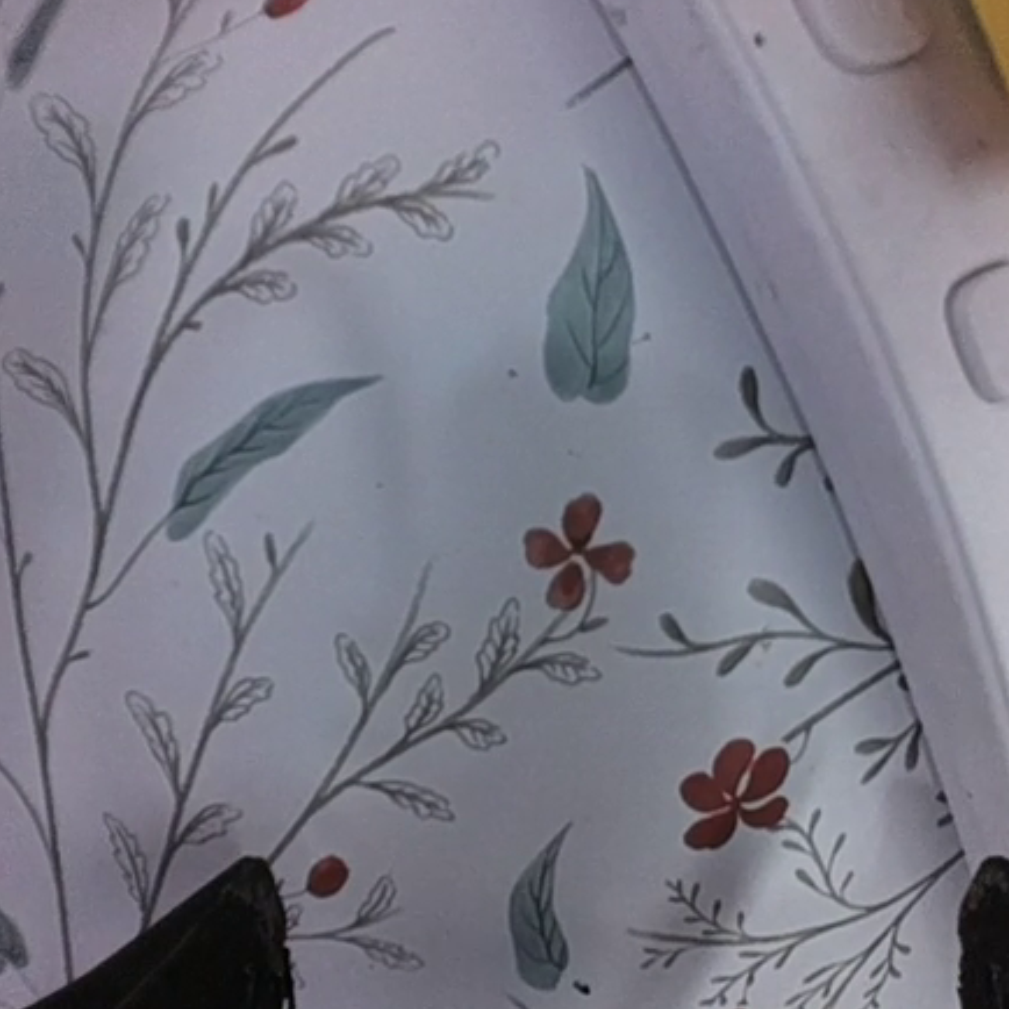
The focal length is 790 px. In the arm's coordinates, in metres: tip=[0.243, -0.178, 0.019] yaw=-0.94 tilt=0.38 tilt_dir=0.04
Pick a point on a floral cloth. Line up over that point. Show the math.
Floral cloth: at (366, 533)
Going straight down, the gripper lands at: (593, 840)
Gap right in the picture: about -0.030 m
Gap up in the picture: about 0.048 m
Picture right, in the arm's axes = (cos(yaw), sin(yaw)) = (cos(-0.94), sin(-0.94)) = (0.590, -0.808)
Picture up, in the arm's axes = (-sin(yaw), cos(yaw)) = (0.808, 0.590)
Move = gap right * picture right + gap up * picture up = -0.030 * (0.590, -0.808) + 0.048 * (0.808, 0.590) = (0.021, 0.053) m
Target = tip + move = (0.243, -0.178) + (0.021, 0.053) = (0.264, -0.125) m
Length of the move = sqrt(0.021^2 + 0.053^2) = 0.057 m
Lined up before moving (within 0.02 m)? 0.057 >= 0.02, so no
